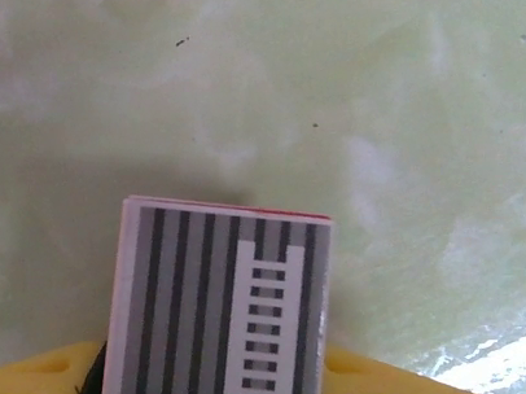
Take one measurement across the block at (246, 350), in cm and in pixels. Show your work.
Actual size ≈ 2.8 cm
Endpoints: (108, 339), (324, 357)
Size in pixels = √((324 − 108)² + (357 − 339)²) = 217 px
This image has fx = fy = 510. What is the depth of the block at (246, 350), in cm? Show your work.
Distance = focal length × actual size ÷ size in pixels = 510 × 2.8 ÷ 217 = 6.6 cm
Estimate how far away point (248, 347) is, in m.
0.064
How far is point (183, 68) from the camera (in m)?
0.100
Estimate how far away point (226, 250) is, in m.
0.064
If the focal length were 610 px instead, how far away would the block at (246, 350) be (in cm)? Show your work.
Distance = focal length × actual size ÷ size in pixels = 610 × 2.8 ÷ 217 = 7.9 cm
